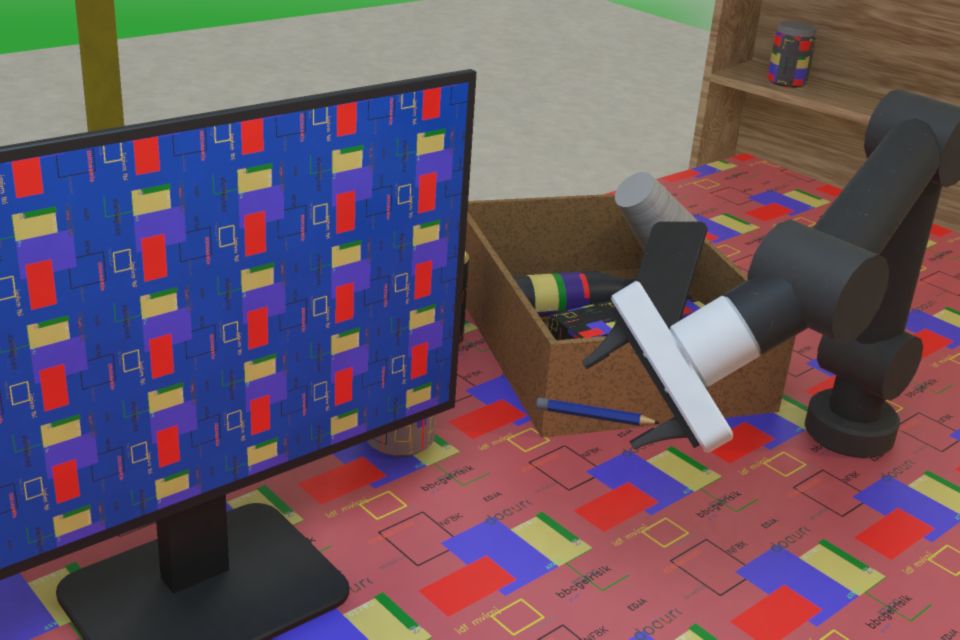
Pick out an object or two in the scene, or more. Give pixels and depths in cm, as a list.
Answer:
- monitor (220,340): 93.1 cm
- phone (671,265): 139.5 cm

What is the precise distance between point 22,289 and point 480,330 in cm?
76.8

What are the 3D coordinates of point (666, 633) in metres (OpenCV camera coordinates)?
(0.167, 0.280, 1.034)

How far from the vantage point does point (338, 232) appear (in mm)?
964

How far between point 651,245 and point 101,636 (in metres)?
0.783

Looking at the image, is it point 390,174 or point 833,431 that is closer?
point 390,174

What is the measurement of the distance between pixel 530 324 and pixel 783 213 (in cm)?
80.1

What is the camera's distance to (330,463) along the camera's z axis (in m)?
1.228

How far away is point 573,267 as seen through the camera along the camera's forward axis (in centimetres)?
167.0

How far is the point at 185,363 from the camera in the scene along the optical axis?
0.918m

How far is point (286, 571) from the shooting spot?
105.9 cm

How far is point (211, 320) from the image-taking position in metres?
0.917

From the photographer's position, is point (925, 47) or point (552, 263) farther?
point (925, 47)

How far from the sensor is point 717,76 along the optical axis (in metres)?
2.296

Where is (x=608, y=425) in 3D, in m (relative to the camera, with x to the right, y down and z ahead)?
(0.146, 0.120, 1.316)

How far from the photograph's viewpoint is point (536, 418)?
130.8 centimetres

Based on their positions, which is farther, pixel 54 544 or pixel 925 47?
pixel 925 47

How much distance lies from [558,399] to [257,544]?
14.65 inches
